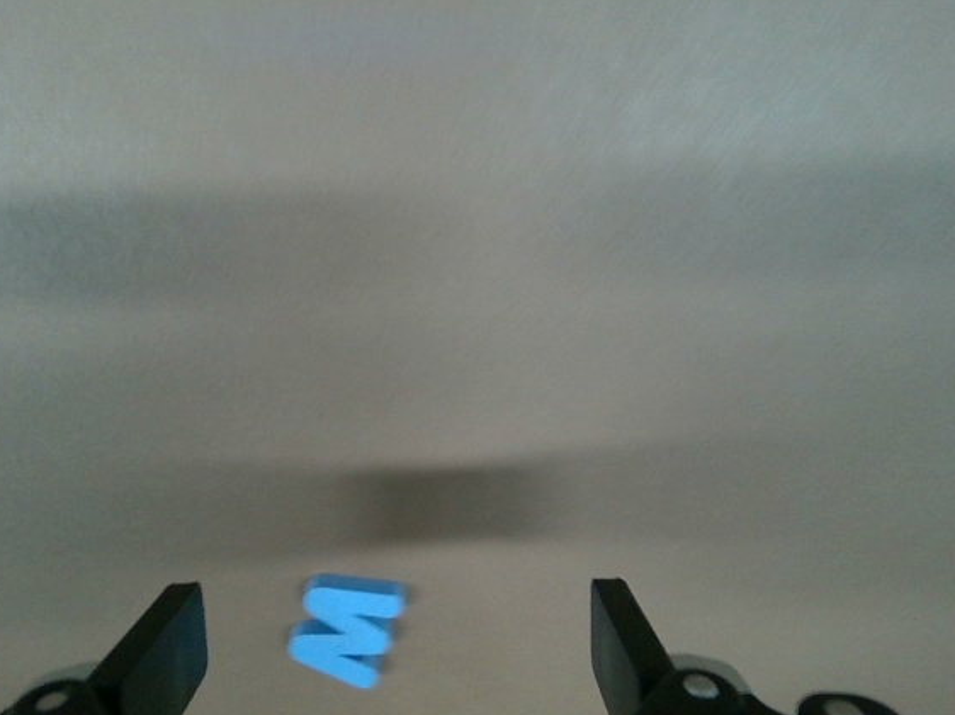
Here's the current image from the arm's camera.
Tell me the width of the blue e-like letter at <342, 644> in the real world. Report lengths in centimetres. 3.0cm.
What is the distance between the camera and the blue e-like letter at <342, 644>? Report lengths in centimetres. 22.1cm.
